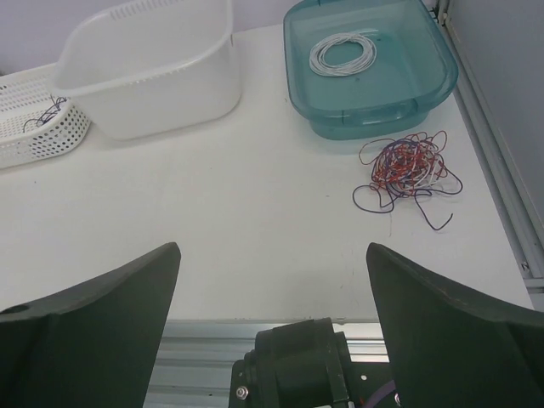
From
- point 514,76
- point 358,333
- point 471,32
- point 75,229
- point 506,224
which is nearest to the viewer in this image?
point 358,333

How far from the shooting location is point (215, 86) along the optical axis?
23.33 inches

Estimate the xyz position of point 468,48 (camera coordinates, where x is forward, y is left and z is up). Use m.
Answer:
(0.650, -0.388, 0.318)

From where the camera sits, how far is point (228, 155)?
0.595 meters

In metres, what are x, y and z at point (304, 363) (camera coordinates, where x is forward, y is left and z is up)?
(0.252, -0.024, -0.118)

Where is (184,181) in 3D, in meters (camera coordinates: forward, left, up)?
(0.581, 0.156, 0.047)

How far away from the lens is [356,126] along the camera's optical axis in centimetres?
48.1

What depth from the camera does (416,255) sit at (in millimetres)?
427

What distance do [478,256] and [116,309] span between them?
1.435 ft

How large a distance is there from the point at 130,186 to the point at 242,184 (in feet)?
0.708

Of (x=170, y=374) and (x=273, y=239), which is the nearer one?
(x=170, y=374)

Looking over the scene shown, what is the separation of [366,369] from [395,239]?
0.559ft

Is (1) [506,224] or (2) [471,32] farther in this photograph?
(2) [471,32]

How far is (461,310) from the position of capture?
0.244ft

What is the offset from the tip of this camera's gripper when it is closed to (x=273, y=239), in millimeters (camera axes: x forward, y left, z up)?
(332, -2, -27)

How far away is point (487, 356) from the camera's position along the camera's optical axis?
0.065 metres

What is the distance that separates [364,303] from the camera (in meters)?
0.407

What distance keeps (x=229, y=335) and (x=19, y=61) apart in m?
1.012

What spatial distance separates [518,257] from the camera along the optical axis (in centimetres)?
40.8

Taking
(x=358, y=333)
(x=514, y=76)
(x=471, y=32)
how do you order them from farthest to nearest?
(x=471, y=32)
(x=514, y=76)
(x=358, y=333)

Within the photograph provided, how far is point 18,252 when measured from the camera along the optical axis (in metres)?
0.570

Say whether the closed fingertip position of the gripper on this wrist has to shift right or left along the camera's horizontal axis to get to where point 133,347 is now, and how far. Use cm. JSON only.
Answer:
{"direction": "left", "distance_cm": 4.2}

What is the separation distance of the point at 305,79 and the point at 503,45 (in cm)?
33.2

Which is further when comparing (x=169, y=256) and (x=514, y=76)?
(x=514, y=76)

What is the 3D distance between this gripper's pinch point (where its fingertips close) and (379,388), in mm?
287

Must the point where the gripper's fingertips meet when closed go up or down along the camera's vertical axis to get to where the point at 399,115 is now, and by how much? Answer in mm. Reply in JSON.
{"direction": "up", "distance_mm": 152}

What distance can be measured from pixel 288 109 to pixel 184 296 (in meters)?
0.385
